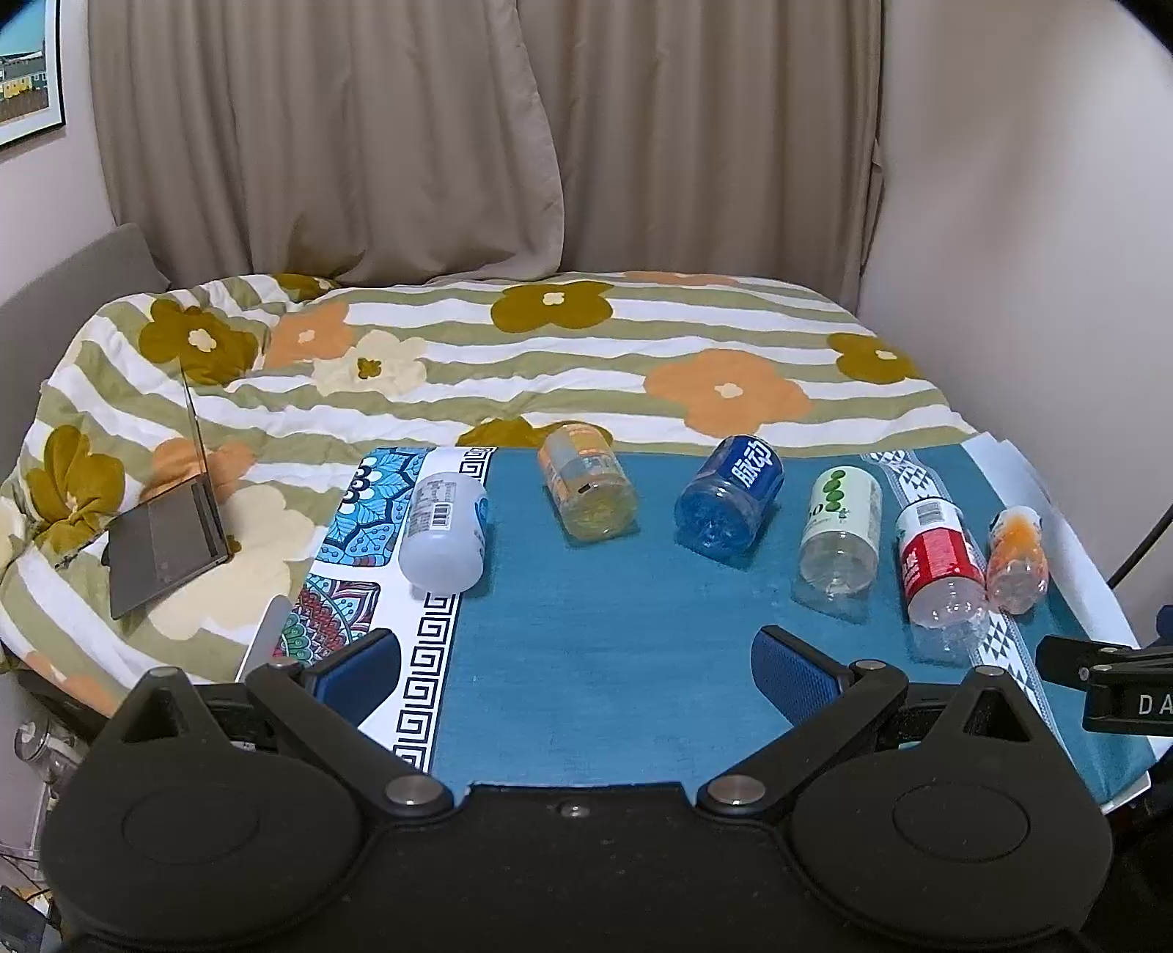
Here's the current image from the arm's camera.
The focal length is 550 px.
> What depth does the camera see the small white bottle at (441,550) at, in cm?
35.3 centimetres
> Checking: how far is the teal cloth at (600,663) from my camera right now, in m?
0.345 metres
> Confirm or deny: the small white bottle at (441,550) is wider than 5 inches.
no
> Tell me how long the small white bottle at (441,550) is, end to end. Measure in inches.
3.5 inches
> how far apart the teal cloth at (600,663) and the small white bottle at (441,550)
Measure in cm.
12.7 centimetres
